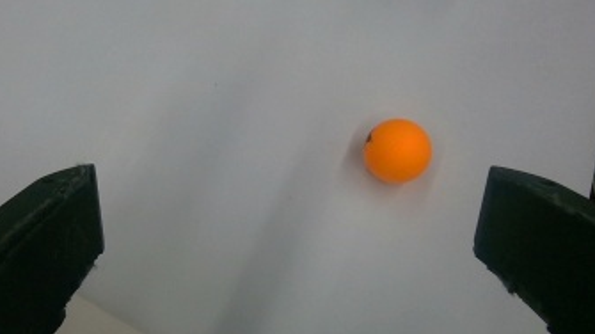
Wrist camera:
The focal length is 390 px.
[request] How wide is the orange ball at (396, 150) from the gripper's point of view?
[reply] Best guess: 4.0 cm.
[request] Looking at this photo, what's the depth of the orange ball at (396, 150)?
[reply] I'd estimate 22.6 cm.
